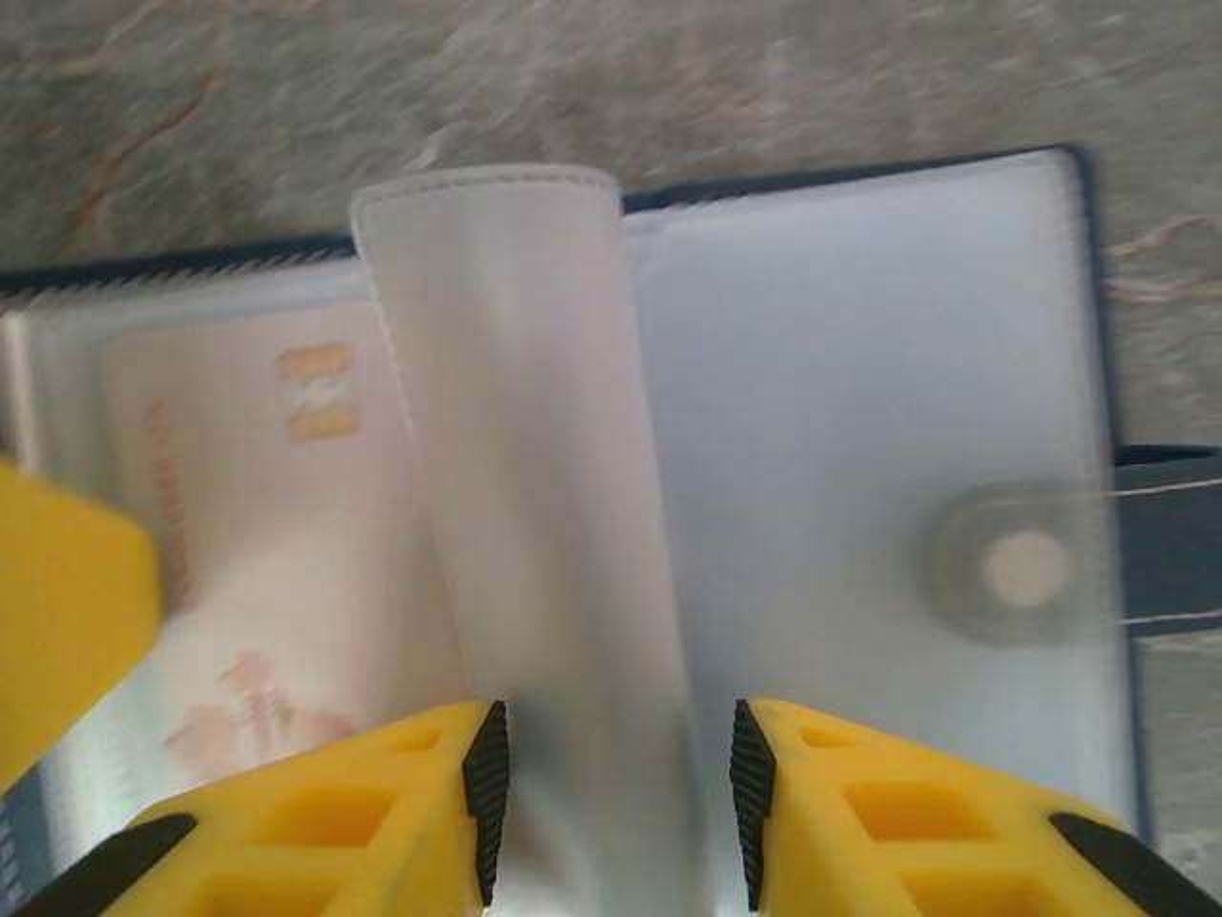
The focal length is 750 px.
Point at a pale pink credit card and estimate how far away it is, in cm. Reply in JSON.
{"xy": [260, 428], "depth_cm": 9.7}
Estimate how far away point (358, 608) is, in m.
0.097
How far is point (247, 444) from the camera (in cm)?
9.7
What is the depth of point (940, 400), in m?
0.102
